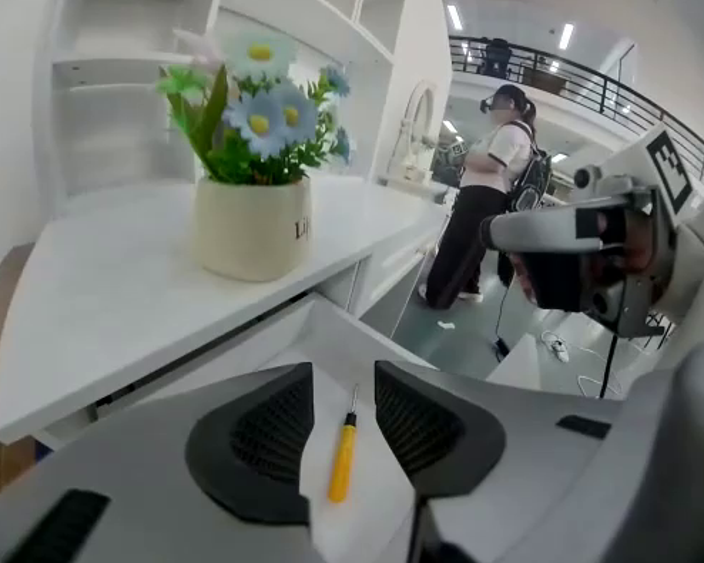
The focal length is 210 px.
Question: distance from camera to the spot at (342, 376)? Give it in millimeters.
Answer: About 324 mm from the camera.

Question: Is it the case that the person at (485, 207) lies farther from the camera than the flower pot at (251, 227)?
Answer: Yep.

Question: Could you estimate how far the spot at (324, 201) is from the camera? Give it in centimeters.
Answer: Approximately 42.7 cm.

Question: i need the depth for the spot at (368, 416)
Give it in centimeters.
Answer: Approximately 28.1 cm.

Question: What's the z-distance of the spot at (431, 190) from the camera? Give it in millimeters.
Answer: Depth: 1295 mm.

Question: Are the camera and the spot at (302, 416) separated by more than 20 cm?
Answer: Nope.

